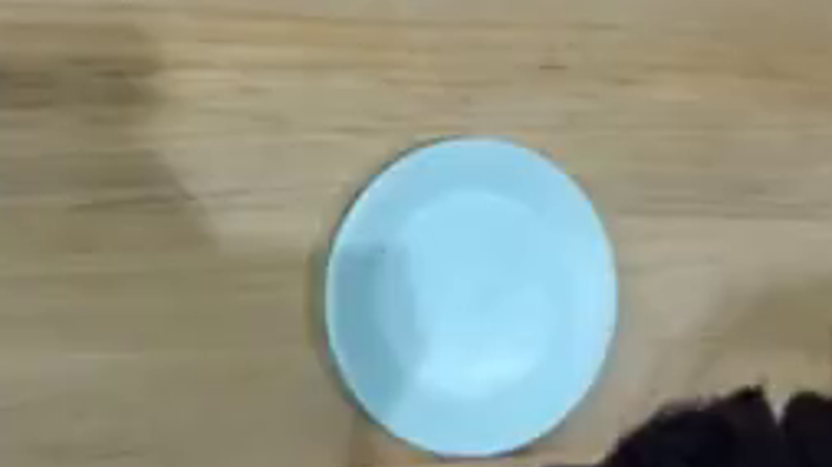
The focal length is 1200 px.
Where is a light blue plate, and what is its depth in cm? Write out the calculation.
Pixel: (471, 258)
Endpoints: (471, 139), (471, 455)
Apparent size = 455 - 139 = 316 px
Physical size: about 11.4 cm
Distance from the camera = focal length * physical size / apparent size = 1200 * 11.4 / 316 = 43.3 cm
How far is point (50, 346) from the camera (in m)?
0.38
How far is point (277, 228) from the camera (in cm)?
40.7
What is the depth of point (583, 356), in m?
0.45
